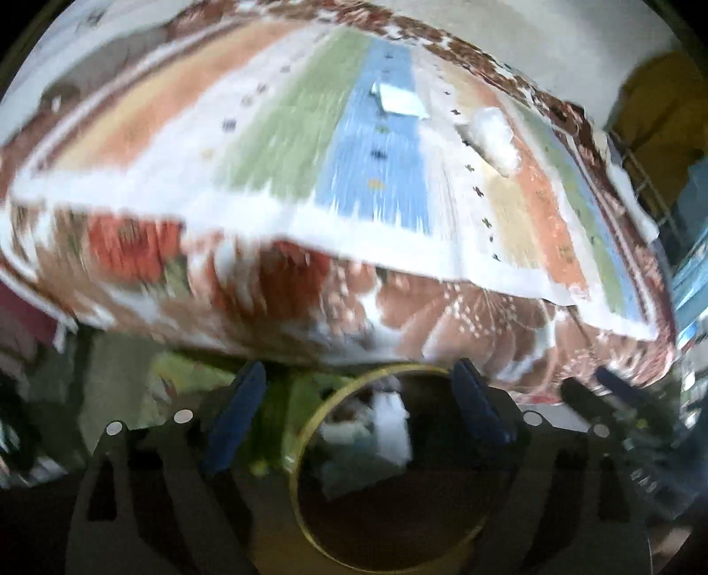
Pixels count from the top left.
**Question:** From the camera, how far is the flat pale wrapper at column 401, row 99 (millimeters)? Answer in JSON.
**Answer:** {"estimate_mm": 355}

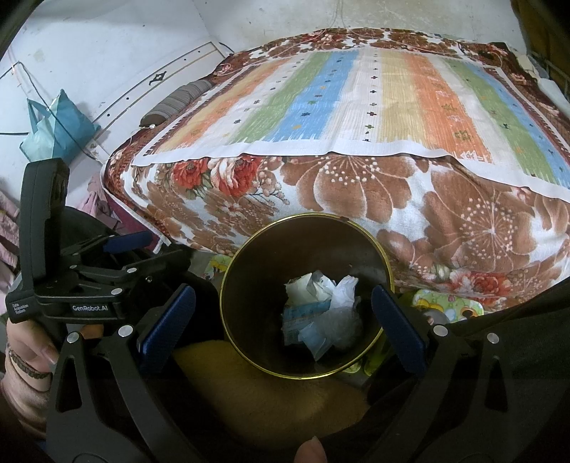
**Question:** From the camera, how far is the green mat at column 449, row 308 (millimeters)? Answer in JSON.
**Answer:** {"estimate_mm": 383}

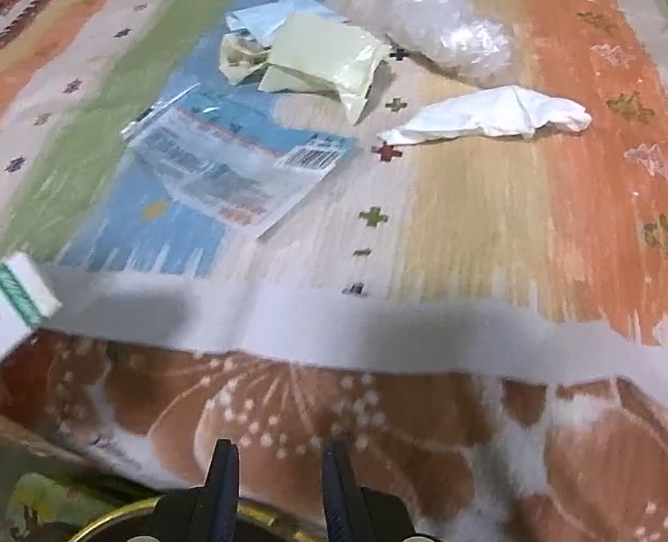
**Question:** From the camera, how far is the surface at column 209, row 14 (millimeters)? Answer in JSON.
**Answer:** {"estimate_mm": 497}

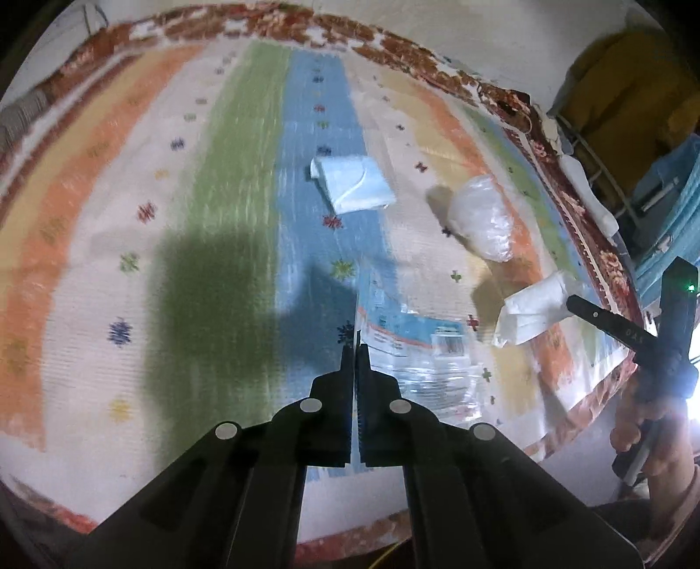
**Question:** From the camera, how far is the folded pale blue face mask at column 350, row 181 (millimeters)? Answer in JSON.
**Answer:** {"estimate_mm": 270}

